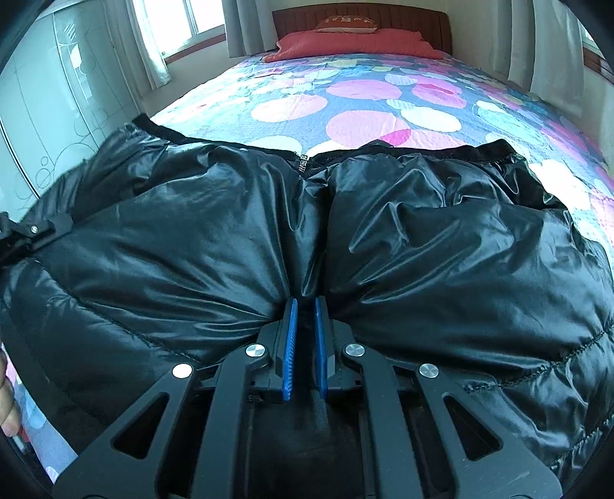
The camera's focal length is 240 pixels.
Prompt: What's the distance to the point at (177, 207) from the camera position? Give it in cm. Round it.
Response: 13

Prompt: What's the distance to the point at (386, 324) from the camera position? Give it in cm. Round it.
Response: 11

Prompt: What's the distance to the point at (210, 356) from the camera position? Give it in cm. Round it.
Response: 10

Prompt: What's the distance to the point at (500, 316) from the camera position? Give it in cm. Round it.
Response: 9

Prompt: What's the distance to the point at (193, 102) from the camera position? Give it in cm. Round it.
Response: 57

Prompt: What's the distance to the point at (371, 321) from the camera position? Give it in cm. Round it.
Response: 11

